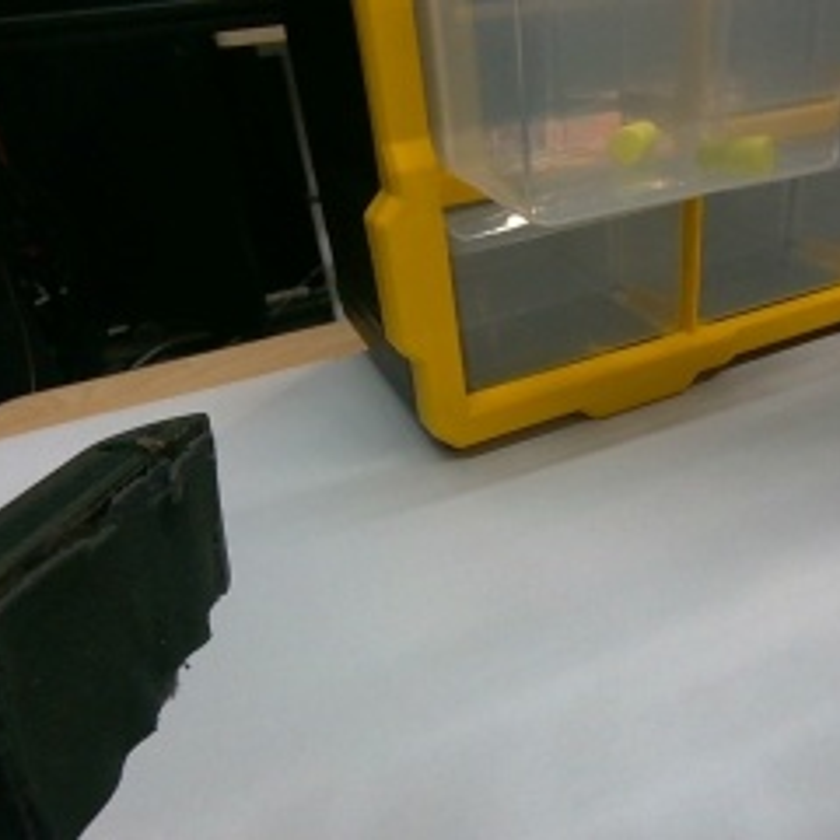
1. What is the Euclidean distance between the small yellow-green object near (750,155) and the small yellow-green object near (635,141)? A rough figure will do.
I'd say 41 mm.
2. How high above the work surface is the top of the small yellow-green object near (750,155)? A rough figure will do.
It reaches 130 mm.
